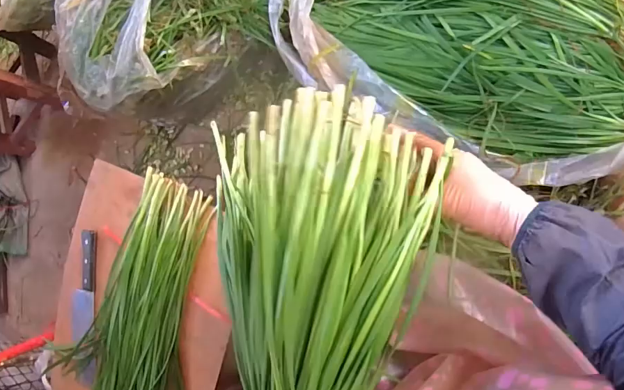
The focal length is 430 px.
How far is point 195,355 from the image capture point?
556 millimetres

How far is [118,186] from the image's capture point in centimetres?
65.6

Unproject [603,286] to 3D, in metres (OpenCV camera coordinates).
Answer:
(0.213, 0.064, 0.256)

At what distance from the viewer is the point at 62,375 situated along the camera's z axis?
26.07 inches

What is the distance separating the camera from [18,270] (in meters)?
1.170

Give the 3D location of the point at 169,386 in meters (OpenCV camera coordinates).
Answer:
(-0.217, 0.269, 0.555)

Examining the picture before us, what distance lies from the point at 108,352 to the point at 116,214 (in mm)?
214

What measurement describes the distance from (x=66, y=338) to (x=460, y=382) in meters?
0.682

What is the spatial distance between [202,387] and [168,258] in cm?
18.5

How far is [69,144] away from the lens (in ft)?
3.659

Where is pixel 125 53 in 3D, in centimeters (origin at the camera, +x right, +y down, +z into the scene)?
(-29.3, -22.0, 59.3)

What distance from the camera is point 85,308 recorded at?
648mm

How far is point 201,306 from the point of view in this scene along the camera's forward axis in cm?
56.1

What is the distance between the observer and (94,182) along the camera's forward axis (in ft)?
2.192

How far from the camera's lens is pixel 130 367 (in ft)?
1.828
